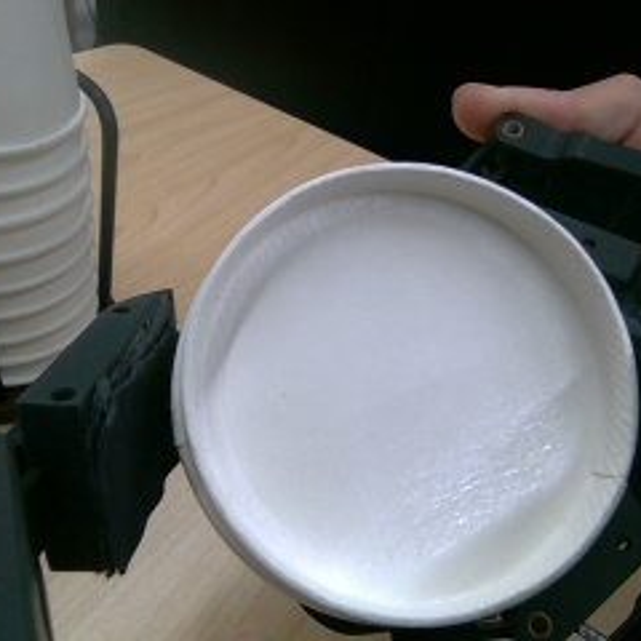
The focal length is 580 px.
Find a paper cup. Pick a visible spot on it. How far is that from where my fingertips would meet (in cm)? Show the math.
Where the fingertips would meet: at (369, 331), depth ≈ 11.2 cm
Paper cup: at (407, 377), depth ≈ 8.9 cm
Ahead = object depth − fingertip depth = 8.9 − 11.2 = -2.3 cm
Right of the fingertips ≈ 0.4 cm
Down from the fingertips ≈ 0.7 cm
Distance = √(ahead² + right² + down²) = √((-2.3)² + 0.4² + 0.7²) = 2.4 cm
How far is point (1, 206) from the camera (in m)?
0.204
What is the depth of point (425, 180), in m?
0.088
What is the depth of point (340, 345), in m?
0.089
